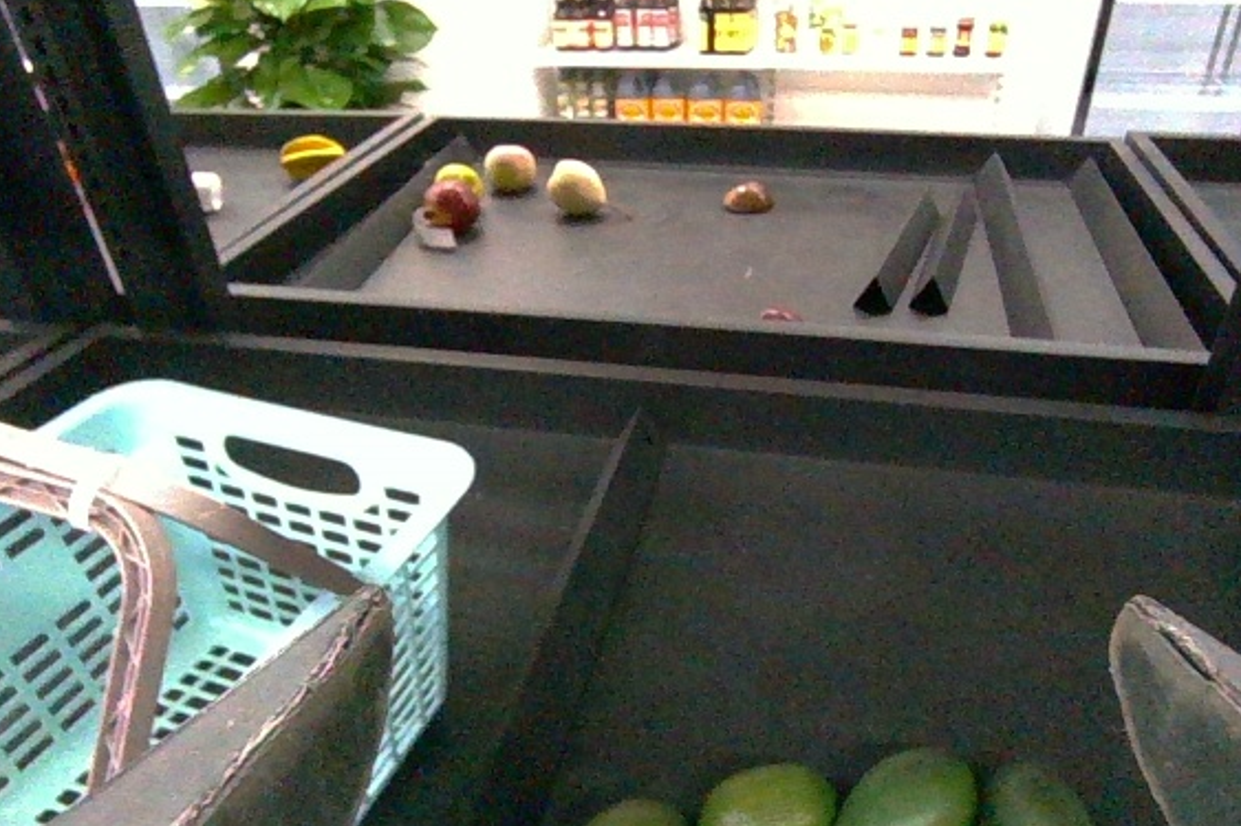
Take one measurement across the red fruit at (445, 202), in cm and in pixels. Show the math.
Physical span ≈ 8.0 cm
Edge pixels: (425, 193), (478, 217)
Apparent span = √((478 − 425)² + (217 − 193)²) = 58 px
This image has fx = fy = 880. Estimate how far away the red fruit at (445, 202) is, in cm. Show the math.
Distance from the camera = focal length × physical span / apparent span = 880 × 8.0 / 58 = 121.4 cm
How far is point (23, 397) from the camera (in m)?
0.831
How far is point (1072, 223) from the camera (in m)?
1.292
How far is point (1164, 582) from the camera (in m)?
0.676
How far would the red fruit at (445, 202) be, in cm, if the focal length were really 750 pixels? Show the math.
Distance from the camera = focal length × physical span / apparent span = 750 × 8.0 / 58 = 103.4 cm
